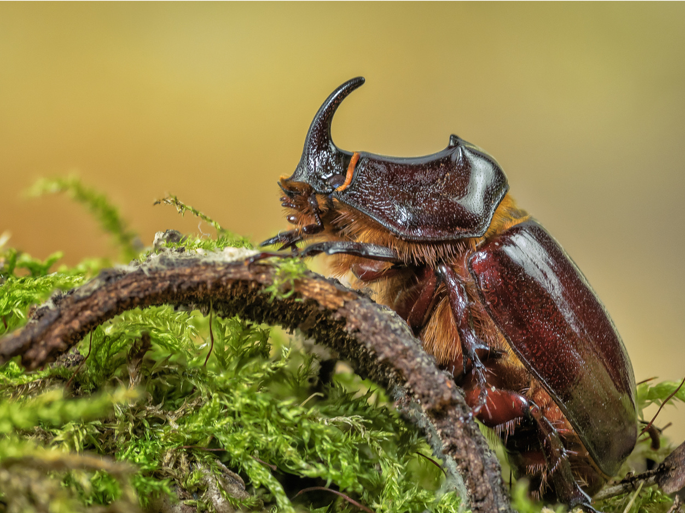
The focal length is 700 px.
Compute the depth of the dark brown bark twig seen at column 295, row 312 in camera coordinates. I need it in centimeters. Just the number. -> 4.8
Estimate the distance between the camera and the dry brown leaf fragment seen at column 682, row 463. I need it in centimeters. Just the number. -> 5.6
Along the viewing direction, how far away is the rhinoceros beetle seen at column 475, row 296? I need it in centimeters. Just the number. -> 5.9
If I'm looking through this camera, how far away is the point at column 609, row 365? I need it in centimeters. Just the number. -> 5.9
